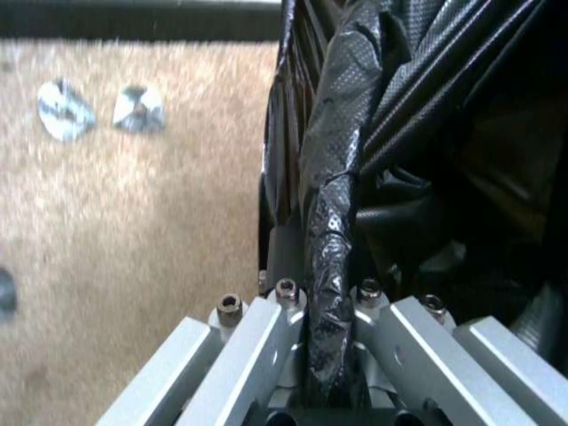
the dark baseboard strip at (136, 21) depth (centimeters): 37.6
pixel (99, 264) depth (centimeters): 30.0
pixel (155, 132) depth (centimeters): 36.3
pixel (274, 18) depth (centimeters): 43.6
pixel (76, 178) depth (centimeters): 32.0
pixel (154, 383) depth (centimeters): 7.1
